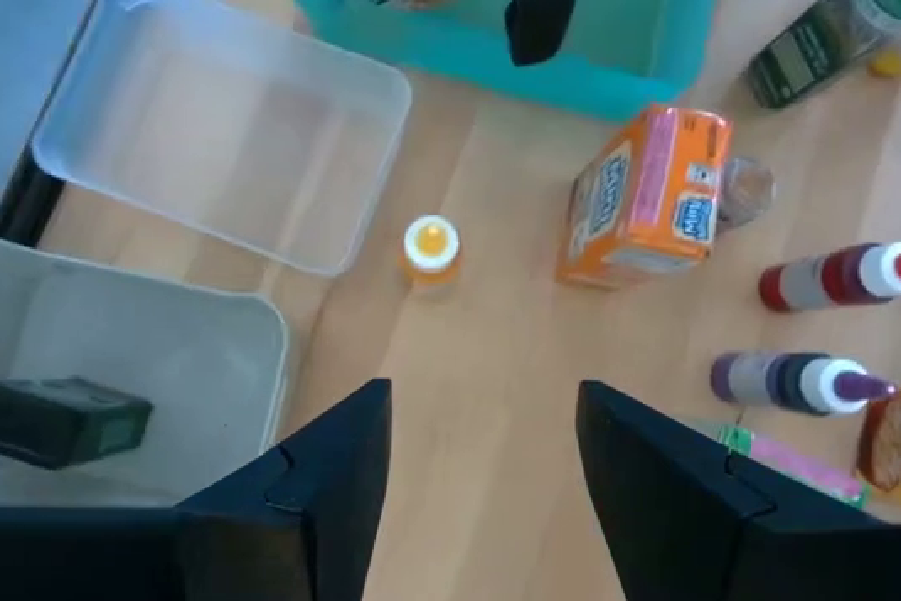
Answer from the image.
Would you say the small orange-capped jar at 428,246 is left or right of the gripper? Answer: left
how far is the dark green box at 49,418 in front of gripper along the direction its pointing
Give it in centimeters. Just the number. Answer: 13.6
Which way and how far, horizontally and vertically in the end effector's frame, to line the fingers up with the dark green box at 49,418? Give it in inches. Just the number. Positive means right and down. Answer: [-7.9, 3.5]
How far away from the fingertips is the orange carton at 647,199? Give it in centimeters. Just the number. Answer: 17.8
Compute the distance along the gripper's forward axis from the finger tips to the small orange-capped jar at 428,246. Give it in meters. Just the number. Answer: 0.165
